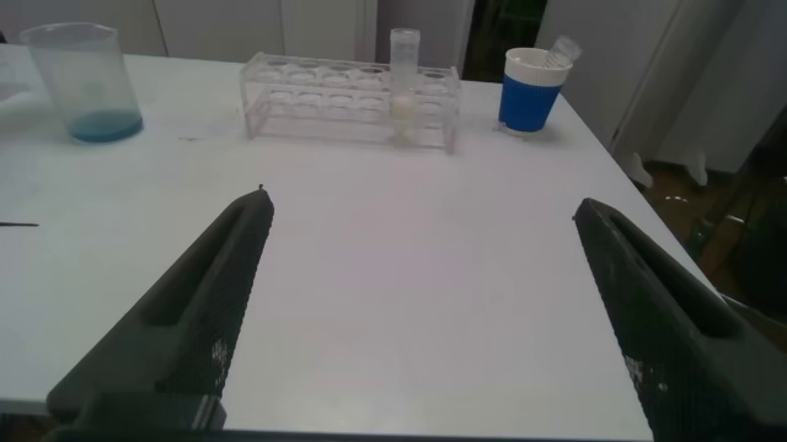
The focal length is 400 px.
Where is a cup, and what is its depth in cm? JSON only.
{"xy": [531, 80], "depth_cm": 45.4}
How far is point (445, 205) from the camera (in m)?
0.380
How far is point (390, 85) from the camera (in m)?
0.439
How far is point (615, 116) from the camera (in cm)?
149.7
